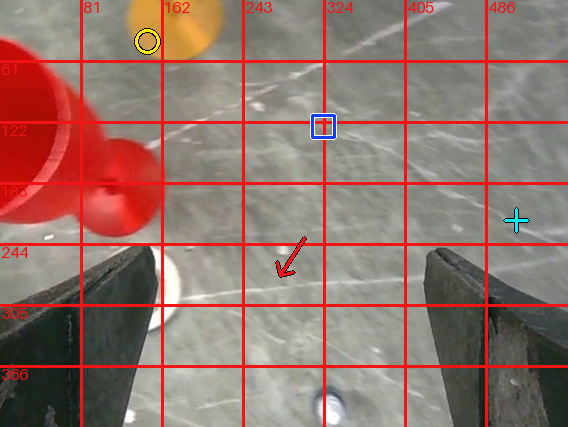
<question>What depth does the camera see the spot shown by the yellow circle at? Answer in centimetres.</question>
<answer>40.4cm</answer>
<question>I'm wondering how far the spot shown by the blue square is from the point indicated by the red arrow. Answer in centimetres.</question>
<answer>11.8cm</answer>
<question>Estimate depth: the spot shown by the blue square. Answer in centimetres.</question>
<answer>39.3cm</answer>
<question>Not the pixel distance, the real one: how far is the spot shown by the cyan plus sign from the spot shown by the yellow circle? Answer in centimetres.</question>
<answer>31.6cm</answer>
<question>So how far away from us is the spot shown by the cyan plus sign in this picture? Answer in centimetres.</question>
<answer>37.9cm</answer>
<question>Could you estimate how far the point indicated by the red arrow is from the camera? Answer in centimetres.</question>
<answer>38.0cm</answer>
